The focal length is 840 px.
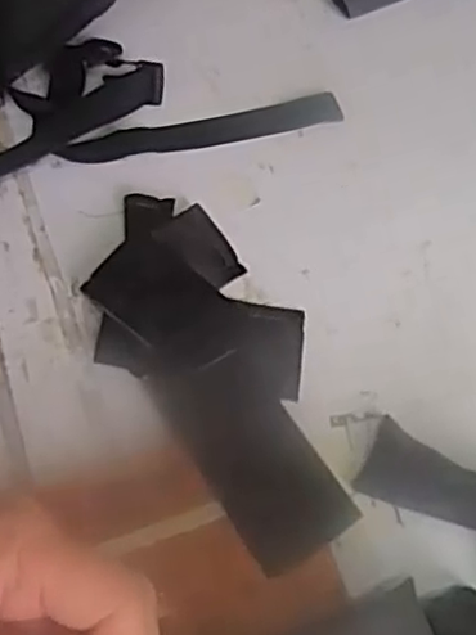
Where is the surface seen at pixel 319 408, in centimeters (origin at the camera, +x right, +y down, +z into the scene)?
(4.5, 4.9, 48.0)

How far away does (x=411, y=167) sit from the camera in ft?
1.825

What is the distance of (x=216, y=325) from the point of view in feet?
1.623

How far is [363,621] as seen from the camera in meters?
0.419

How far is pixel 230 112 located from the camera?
57.4 centimetres

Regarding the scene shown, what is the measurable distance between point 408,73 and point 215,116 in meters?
0.142

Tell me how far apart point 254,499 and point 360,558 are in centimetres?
5.9

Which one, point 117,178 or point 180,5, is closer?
point 117,178

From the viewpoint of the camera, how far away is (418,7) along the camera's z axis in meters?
0.619

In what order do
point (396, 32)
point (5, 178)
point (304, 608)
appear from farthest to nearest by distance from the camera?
point (396, 32)
point (5, 178)
point (304, 608)

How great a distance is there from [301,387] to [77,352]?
0.129m

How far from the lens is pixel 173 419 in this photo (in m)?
0.466

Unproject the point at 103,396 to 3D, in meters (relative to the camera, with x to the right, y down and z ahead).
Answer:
(-0.075, 0.043, 0.470)

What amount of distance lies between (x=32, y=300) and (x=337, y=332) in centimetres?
18.2

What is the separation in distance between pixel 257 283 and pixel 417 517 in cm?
15.6

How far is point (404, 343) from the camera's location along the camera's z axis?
50.2 centimetres

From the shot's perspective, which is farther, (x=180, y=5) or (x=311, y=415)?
(x=180, y=5)

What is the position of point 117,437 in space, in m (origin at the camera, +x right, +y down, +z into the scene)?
(-0.065, 0.064, 0.459)

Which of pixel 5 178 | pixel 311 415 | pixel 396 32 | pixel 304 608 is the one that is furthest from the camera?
pixel 396 32

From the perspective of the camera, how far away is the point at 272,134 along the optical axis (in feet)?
1.851

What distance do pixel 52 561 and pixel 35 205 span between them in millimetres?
331

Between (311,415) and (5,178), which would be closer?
(311,415)

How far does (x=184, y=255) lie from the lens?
1.673ft
